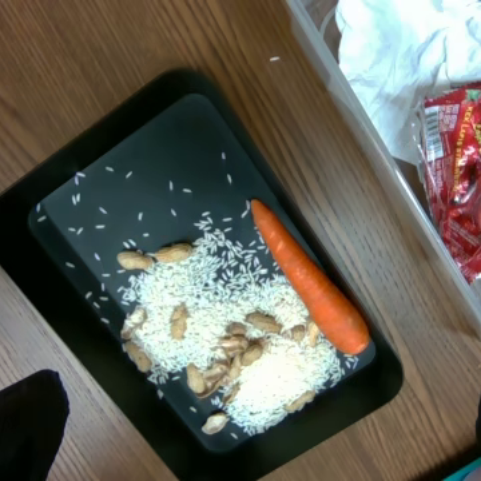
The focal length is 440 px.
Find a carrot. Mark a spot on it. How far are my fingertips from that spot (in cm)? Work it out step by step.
Where the fingertips would meet: at (269, 395), depth ≈ 9.5 cm
Carrot: at (336, 315), depth ≈ 31.1 cm
Forward = object depth - fingertip depth = 31.1 - 9.5 = 21.6 cm
Right of the fingertips ≈ 4.5 cm
Down from the fingertips ≈ 1.9 cm
Total distance = √(forward² + right² + down²) = √(21.6² + 4.5² + 1.9²) = 22.1 cm
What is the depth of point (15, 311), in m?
0.337
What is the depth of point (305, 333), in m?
0.337
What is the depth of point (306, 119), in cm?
31.1
